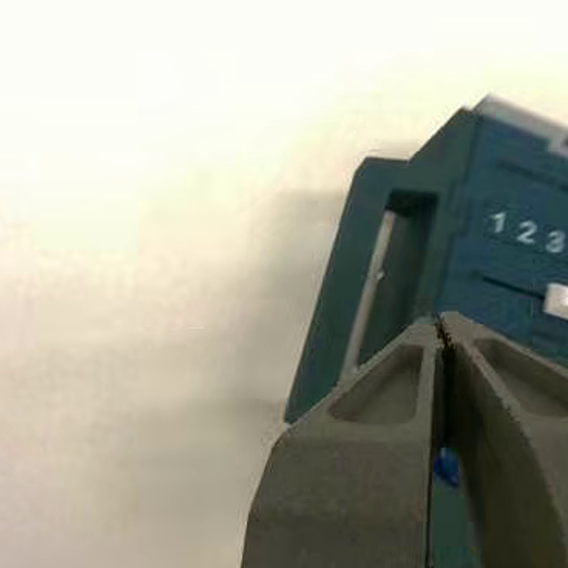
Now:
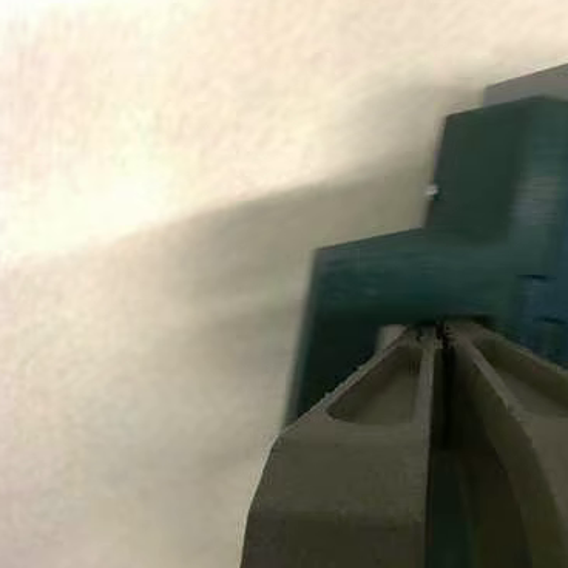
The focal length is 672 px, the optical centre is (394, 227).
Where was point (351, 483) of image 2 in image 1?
on the gripper
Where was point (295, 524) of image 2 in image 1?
on the gripper
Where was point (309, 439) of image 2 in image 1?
on the gripper
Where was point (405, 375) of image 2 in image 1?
on the gripper
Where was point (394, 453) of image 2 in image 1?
on the gripper
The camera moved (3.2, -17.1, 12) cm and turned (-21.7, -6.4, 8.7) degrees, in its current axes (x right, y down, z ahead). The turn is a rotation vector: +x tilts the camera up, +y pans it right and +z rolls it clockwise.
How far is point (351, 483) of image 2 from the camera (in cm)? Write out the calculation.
Same point in image 1: it moves with the camera, so can't triangulate
Estimated depth ≈ 7.3 cm
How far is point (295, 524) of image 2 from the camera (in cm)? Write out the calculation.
Same point in image 1: it moves with the camera, so can't triangulate
Estimated depth ≈ 7.0 cm
